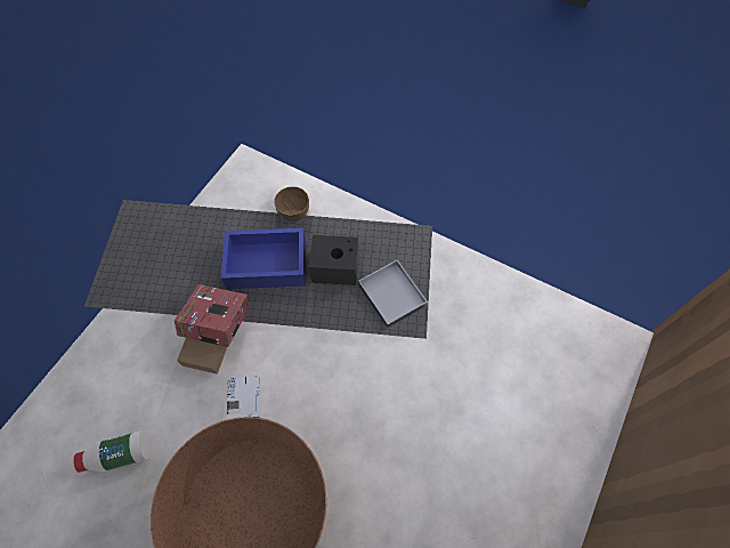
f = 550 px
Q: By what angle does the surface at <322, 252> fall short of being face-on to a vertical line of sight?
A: 0 deg
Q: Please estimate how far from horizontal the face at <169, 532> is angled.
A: 83 deg
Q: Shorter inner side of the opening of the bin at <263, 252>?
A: 8 cm
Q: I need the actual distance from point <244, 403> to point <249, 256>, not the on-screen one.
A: 28 cm
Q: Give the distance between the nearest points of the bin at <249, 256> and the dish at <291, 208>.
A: 4 cm
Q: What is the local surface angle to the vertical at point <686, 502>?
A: 0 deg
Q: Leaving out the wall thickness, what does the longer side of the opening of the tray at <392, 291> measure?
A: 10 cm
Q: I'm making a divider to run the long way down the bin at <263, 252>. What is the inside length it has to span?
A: 13 cm
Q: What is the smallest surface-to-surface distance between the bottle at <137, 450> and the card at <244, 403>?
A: 12 cm
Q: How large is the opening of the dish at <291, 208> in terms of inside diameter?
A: 7 cm
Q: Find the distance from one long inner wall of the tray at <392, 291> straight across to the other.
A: 8 cm
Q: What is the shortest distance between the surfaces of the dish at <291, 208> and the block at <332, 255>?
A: 7 cm
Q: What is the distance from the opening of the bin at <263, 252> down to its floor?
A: 4 cm
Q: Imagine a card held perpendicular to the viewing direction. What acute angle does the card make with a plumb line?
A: 63 deg
